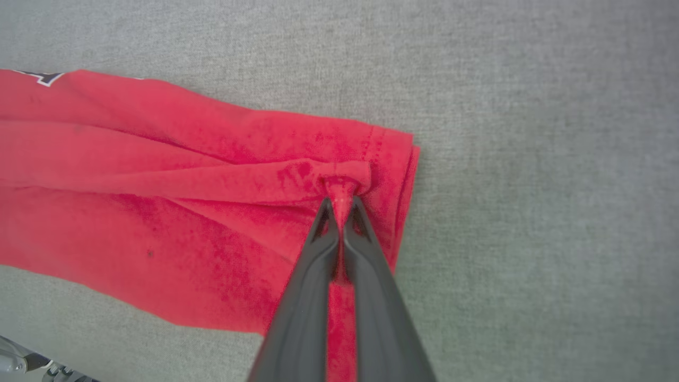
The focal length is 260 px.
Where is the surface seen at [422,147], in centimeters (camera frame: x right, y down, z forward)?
(3.8, -1.8, 11.6)

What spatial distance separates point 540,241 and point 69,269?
256 mm

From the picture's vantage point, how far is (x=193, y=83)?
0.15 meters

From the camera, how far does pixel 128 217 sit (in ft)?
0.47

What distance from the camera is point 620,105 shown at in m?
0.10

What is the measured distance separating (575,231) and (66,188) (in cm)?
26.2

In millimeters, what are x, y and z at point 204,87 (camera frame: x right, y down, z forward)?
(-75, -58, 147)

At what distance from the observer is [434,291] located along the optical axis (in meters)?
0.12

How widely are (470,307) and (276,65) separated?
149mm

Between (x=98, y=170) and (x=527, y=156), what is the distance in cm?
21.5

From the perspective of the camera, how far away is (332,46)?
0.427ft

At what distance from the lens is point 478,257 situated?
11.0 centimetres

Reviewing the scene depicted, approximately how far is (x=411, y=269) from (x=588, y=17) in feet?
0.44

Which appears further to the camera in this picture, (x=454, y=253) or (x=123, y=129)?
(x=123, y=129)

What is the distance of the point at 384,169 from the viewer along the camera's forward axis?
0.10m

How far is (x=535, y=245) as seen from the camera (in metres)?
0.10

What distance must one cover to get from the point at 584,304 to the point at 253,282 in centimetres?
14.2

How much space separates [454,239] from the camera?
0.11 metres

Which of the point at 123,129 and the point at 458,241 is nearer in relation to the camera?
the point at 458,241

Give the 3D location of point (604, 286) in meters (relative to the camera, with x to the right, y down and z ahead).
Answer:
(0.108, 0.040, 0.099)
